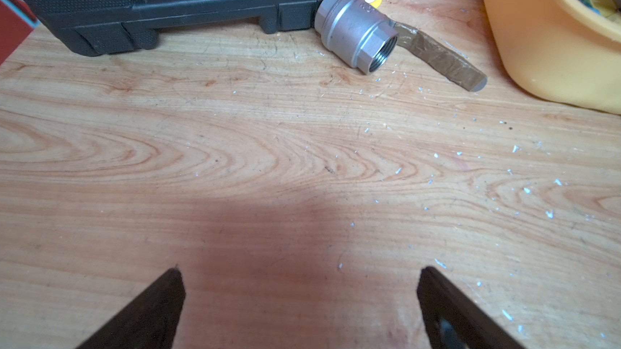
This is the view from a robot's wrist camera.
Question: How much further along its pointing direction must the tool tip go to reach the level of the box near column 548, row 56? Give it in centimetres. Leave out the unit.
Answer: 12.2

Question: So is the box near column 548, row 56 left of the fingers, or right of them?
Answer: right

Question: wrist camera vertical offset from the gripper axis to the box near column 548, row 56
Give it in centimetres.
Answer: up: 6.0

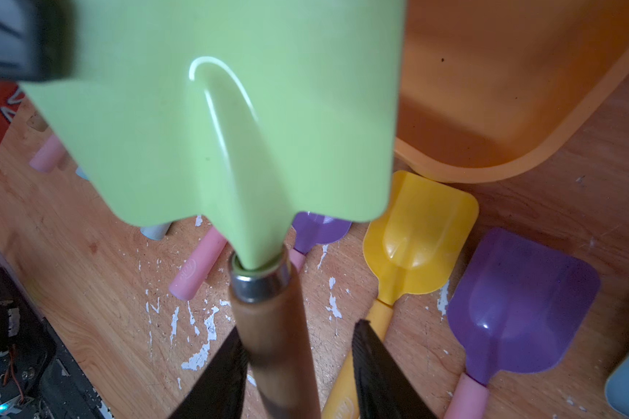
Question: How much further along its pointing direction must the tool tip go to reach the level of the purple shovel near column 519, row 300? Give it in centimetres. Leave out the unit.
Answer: 6.4

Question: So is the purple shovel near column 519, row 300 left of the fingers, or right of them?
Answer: right

